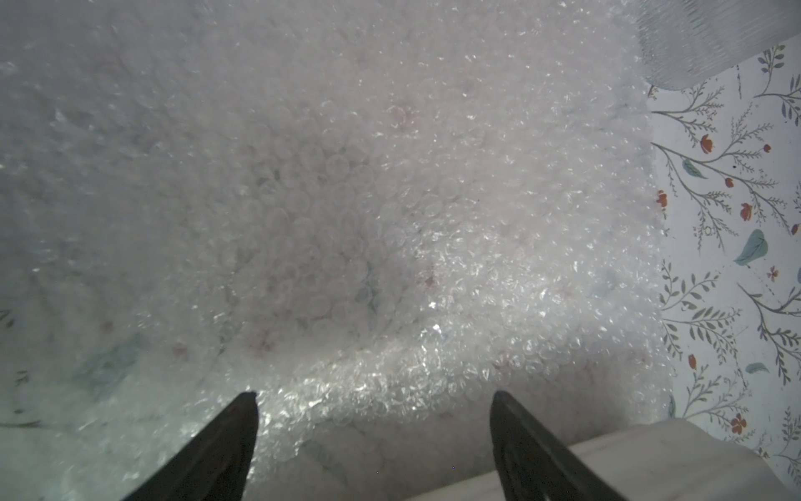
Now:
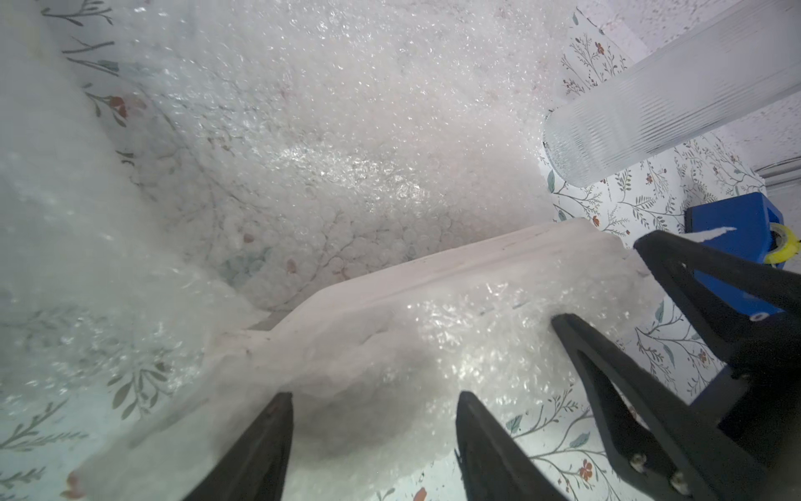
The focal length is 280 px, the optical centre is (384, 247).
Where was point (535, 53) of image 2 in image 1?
out of view
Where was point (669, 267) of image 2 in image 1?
moved
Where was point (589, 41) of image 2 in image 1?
out of view
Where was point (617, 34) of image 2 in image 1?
out of view
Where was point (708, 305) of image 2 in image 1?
moved
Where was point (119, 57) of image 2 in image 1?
out of view
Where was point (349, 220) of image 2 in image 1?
[249, 265]
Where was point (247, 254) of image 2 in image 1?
[102, 357]
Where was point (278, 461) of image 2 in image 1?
on the gripper
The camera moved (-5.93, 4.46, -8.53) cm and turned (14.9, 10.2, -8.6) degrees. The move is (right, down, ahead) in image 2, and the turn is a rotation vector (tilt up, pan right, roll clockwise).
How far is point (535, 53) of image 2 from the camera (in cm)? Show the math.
In image 1: out of view, so can't triangulate
Depth ≈ 30.8 cm
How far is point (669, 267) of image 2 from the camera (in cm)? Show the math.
In image 1: it moved, so can't triangulate
Depth ≈ 14.1 cm
